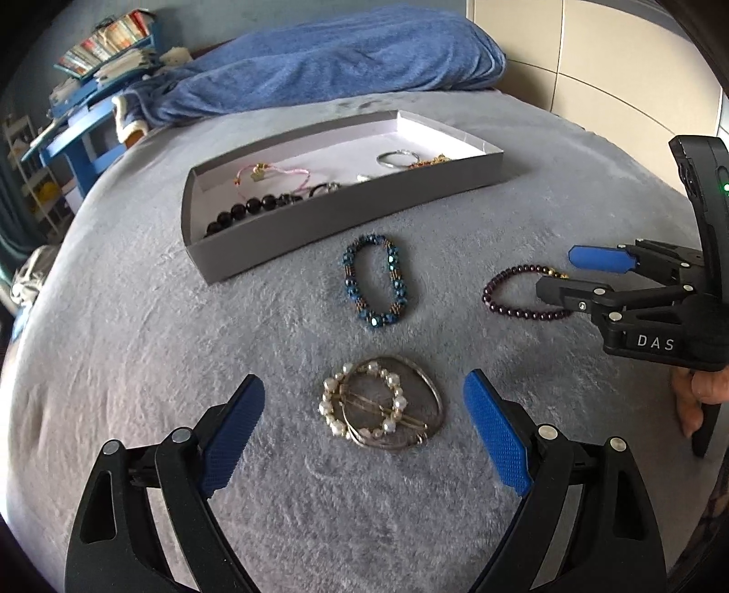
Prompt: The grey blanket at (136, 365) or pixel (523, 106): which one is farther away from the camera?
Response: Pixel (523, 106) is the more distant one.

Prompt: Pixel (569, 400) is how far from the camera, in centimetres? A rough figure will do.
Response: Depth: 11 cm.

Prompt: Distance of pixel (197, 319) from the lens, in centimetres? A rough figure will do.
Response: Its depth is about 16 cm.

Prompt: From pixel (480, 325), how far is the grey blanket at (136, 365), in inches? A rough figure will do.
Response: It comes to 8 in.

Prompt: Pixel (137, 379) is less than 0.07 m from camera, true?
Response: no

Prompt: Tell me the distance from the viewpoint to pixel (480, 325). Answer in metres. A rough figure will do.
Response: Pixel (480, 325) sits about 0.15 m away.

